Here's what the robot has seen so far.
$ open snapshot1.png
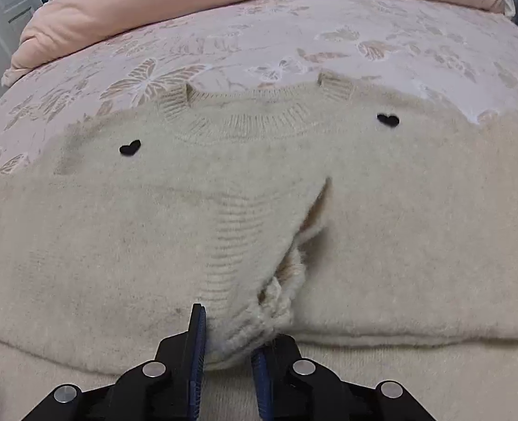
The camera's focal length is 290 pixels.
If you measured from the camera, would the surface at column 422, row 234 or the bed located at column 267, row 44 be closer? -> Going with the surface at column 422, row 234.
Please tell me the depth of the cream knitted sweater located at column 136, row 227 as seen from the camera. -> I'd estimate 16.2 cm.
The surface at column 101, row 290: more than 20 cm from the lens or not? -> Nope
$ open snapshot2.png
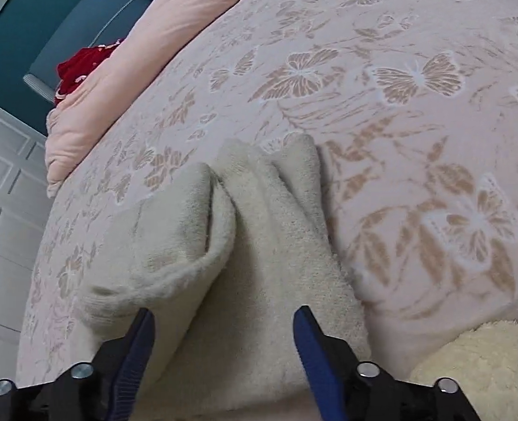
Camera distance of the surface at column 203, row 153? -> Maybe 41.8 cm.
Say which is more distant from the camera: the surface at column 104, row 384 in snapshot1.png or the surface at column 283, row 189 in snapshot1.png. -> I think the surface at column 283, row 189 in snapshot1.png.
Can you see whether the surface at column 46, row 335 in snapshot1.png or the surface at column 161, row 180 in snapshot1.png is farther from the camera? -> The more distant is the surface at column 161, row 180 in snapshot1.png.
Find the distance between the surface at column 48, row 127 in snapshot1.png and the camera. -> It's about 32.1 cm away.
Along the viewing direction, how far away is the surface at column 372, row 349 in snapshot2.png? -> Somewhere near 16.6 cm.
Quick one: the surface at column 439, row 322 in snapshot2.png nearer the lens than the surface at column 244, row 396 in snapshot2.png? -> Yep
